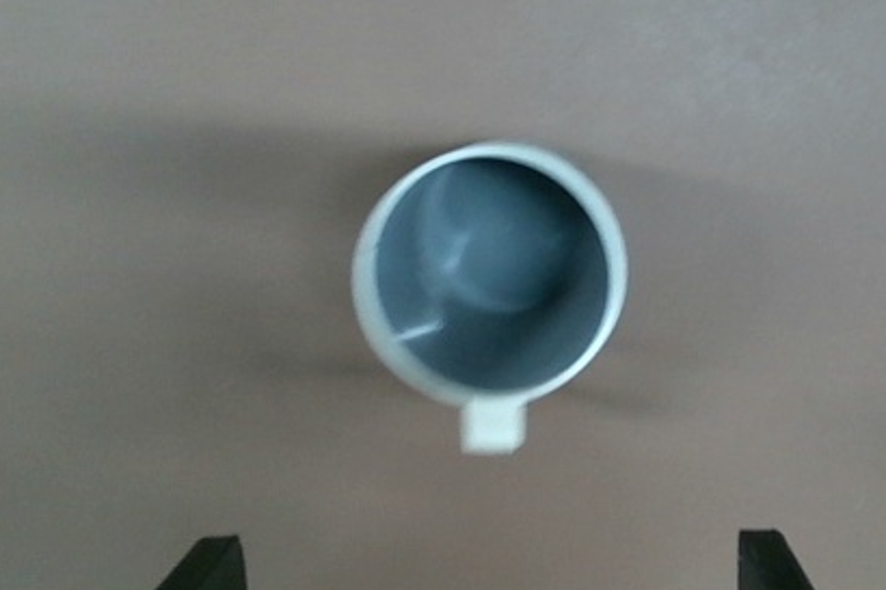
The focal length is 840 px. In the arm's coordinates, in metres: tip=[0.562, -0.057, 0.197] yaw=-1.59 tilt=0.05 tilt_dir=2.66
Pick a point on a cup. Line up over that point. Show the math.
Cup: at (491, 262)
Spot straight below the gripper: (526, 318)
Gap right in the picture: about -0.014 m
Gap up in the picture: about 0.022 m
Picture right, in the arm's axes = (cos(yaw), sin(yaw)) = (cos(-1.59), sin(-1.59)) = (-0.019, -1.000)
Picture up, in the arm's axes = (-sin(yaw), cos(yaw)) = (1.000, -0.019)
Move = gap right * picture right + gap up * picture up = -0.014 * (-0.019, -1.000) + 0.022 * (1.000, -0.019) = (0.022, 0.014) m
Target = tip + move = (0.562, -0.057) + (0.022, 0.014) = (0.584, -0.043) m
Distance to move = sqrt(0.022^2 + 0.014^2) = 0.026 m
Lined up to begin with (within 0.02 m)? 0.026 >= 0.02, so no
